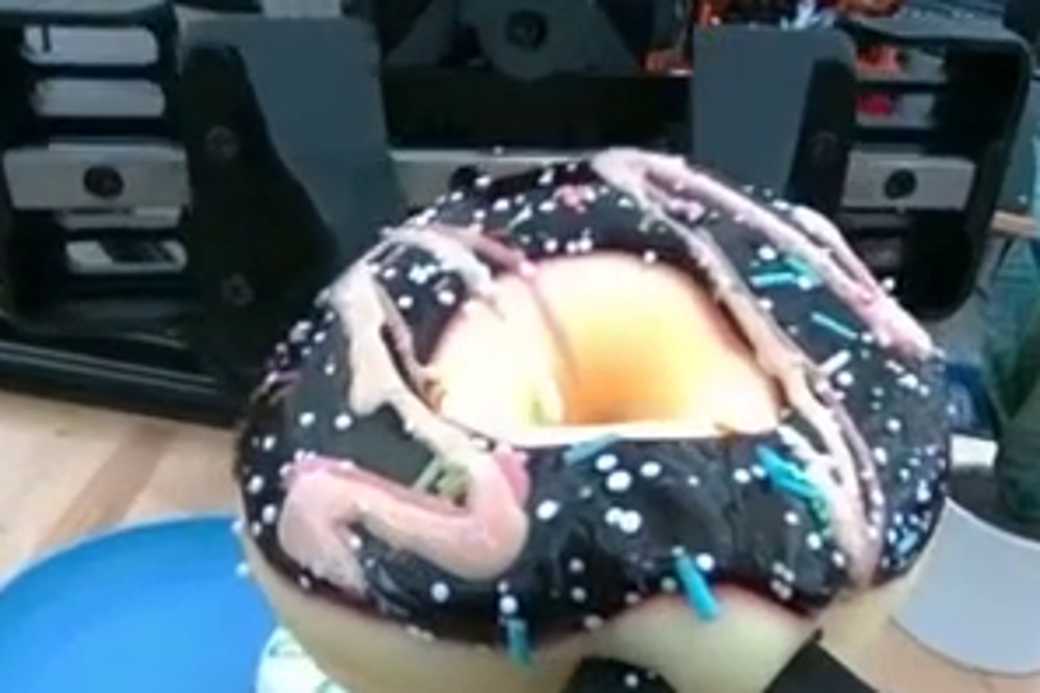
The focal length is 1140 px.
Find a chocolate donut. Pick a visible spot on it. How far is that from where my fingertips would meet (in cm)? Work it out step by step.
Where the fingertips would meet: pixel (697, 655), depth ≈ 10.9 cm
Chocolate donut: pixel (600, 425), depth ≈ 10.8 cm
Forward = object depth - fingertip depth = 10.8 - 10.9 = -0.1 cm
Right of the fingertips ≈ -0.9 cm
Down from the fingertips ≈ -2.2 cm
Total distance = sqrt(forward^2 + right^2 + down^2) = sqrt((-0.1)^2 + (-0.9)^2 + (-2.2)^2) = 2.4 cm
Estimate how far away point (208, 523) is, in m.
0.47
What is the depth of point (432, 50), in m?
0.20
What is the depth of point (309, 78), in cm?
16.8
